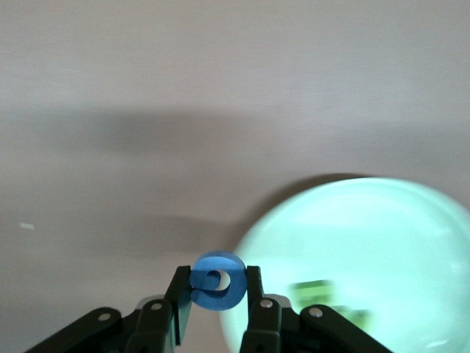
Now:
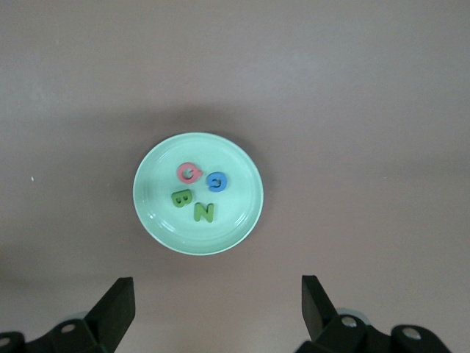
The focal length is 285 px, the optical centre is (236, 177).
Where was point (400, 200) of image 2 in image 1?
out of view
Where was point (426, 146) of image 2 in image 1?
out of view
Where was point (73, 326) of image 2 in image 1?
on the gripper
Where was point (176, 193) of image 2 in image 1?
[300, 288]
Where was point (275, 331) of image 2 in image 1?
out of view
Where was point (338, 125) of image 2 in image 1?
out of view
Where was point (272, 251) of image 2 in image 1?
out of view
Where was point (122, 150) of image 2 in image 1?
[207, 192]
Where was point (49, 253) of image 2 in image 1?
out of view
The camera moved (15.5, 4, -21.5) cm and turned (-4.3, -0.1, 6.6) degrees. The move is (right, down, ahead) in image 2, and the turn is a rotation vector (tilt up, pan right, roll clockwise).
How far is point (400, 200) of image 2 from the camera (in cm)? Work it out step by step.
Same point in image 1: out of view, so can't triangulate
Depth ≈ 46.4 cm
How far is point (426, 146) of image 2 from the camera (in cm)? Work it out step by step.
Same point in image 1: out of view, so can't triangulate
Depth ≈ 44.0 cm
